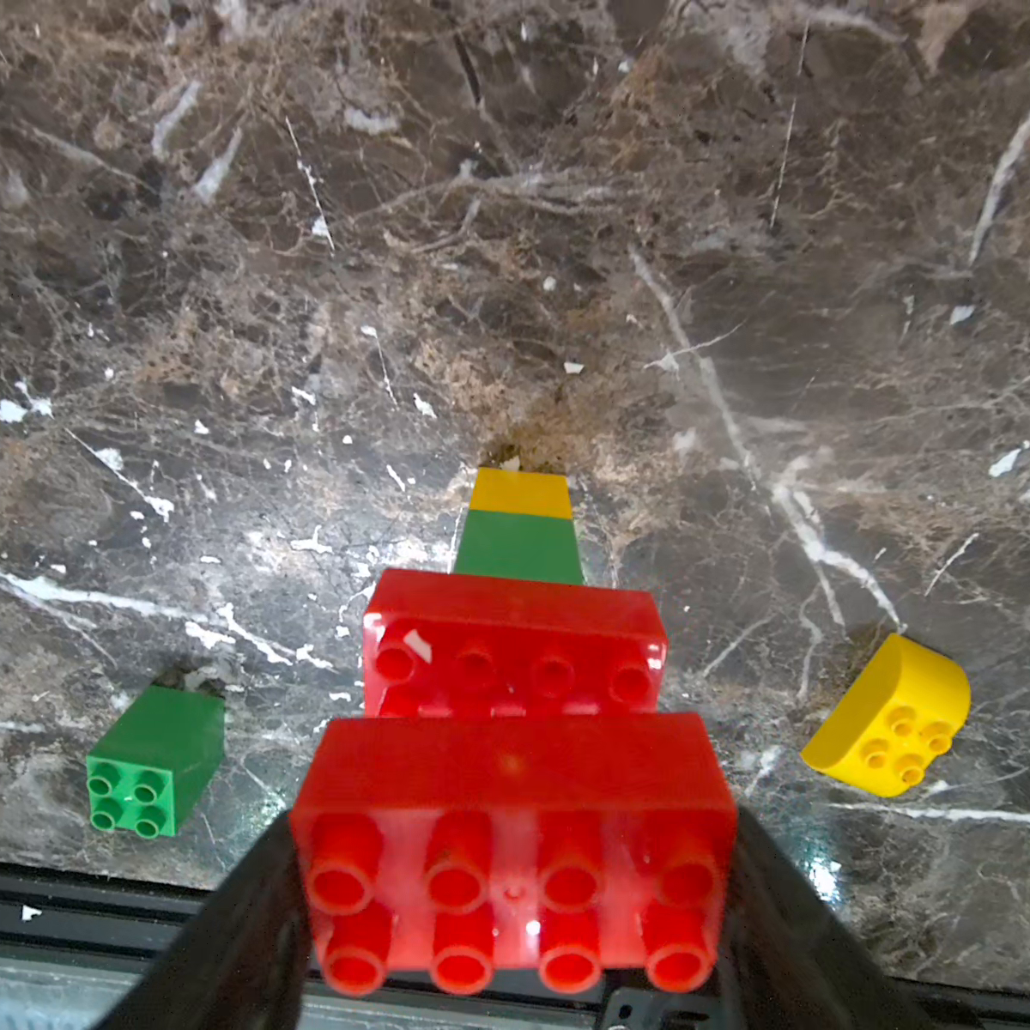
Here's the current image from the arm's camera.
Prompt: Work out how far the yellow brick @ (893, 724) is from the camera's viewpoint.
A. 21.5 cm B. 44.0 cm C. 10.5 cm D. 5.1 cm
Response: A.

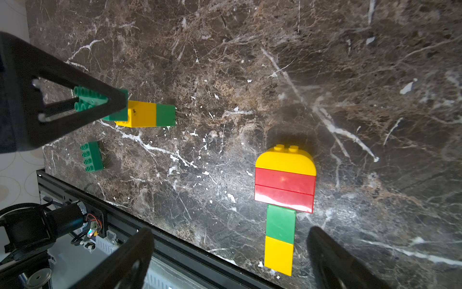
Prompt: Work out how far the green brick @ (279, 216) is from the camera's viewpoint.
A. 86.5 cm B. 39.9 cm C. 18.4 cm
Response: C.

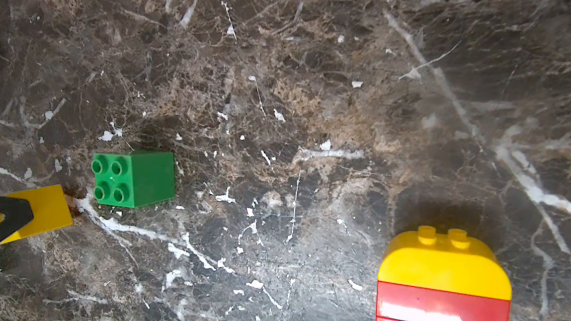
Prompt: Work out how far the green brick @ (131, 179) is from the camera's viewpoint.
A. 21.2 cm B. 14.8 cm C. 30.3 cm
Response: A.

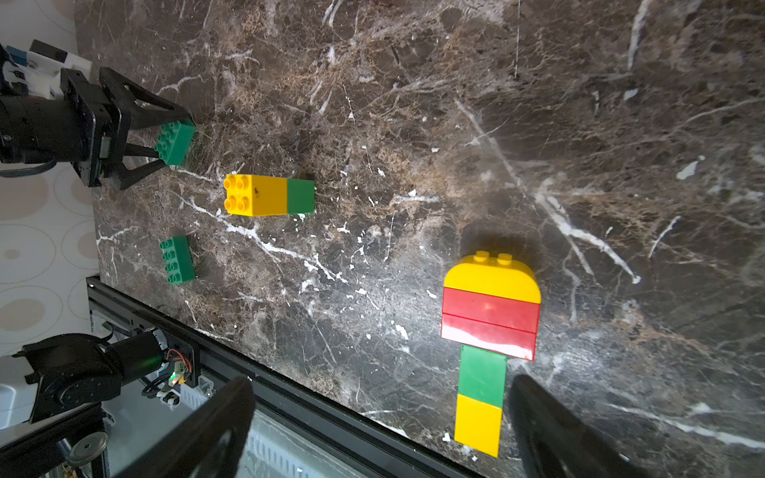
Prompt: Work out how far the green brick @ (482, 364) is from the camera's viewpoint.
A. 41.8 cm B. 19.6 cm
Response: B.

